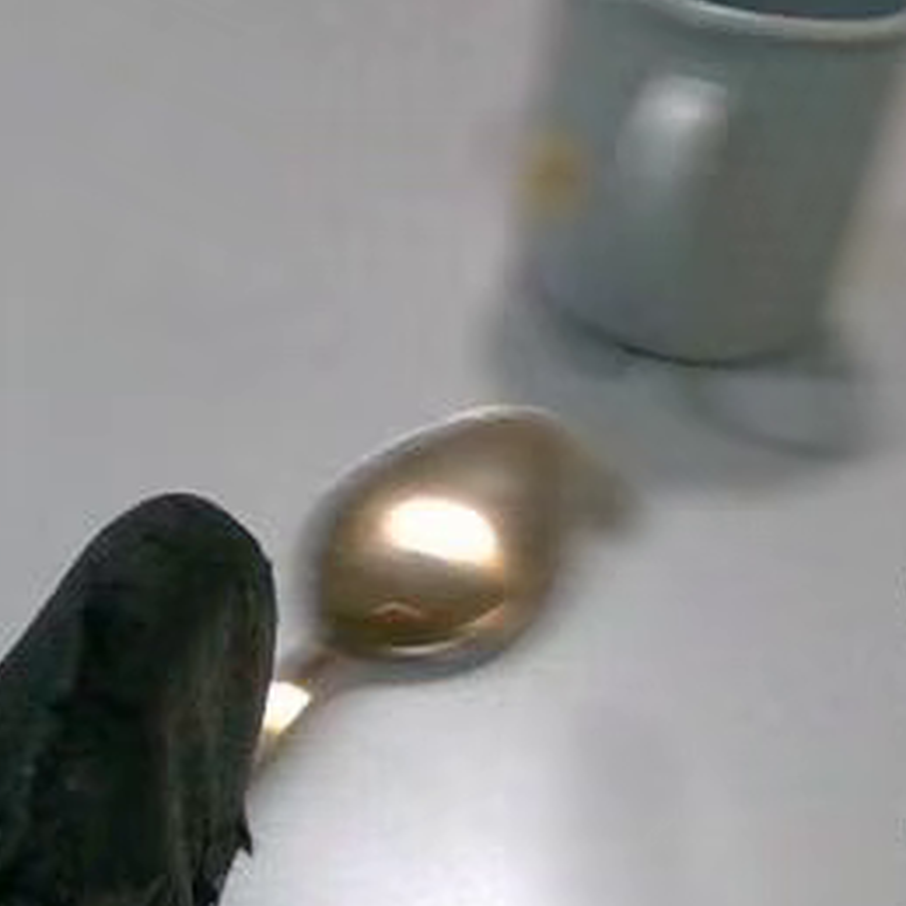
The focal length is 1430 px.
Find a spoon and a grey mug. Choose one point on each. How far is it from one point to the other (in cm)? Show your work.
Spoon: at (439, 543), depth ≈ 24.2 cm
Grey mug: at (732, 36), depth ≈ 25.7 cm
Gap in the image plane ≈ 10.5 cm
Depth gap = 25.7 − 24.2 = 1.5 cm
Distance = √(gap in the image plane² + depth gap²) = √(10.5² + 1.5²) = 10.6 cm
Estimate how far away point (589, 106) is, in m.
0.276
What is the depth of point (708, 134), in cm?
26.8
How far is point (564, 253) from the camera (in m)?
0.297
